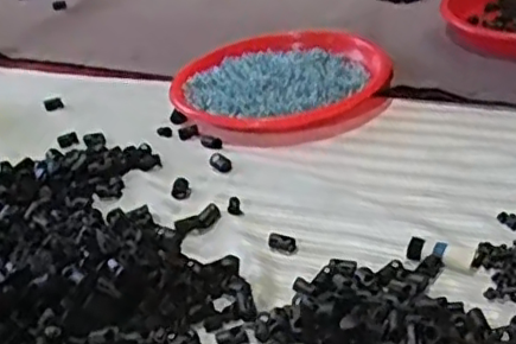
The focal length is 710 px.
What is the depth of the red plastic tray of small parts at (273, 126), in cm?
72.3
